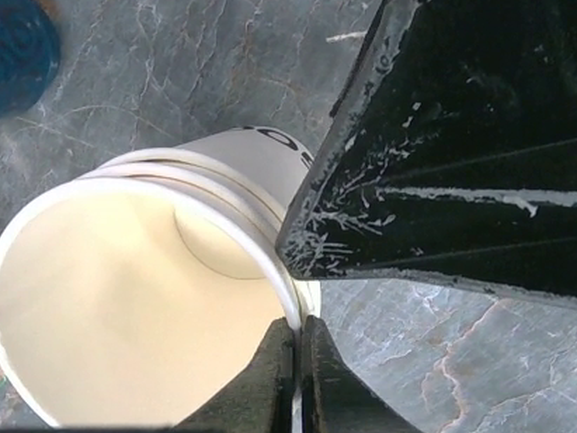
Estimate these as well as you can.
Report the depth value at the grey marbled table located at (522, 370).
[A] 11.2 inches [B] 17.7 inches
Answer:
[A]
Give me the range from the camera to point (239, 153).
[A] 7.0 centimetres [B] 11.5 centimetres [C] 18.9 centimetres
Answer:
[C]
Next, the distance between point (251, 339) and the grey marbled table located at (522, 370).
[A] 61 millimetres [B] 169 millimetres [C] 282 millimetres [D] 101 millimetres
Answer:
[B]
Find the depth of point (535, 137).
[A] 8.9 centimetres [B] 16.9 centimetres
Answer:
[A]
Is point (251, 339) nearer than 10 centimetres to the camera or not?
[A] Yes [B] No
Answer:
[B]
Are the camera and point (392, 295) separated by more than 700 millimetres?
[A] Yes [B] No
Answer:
[B]
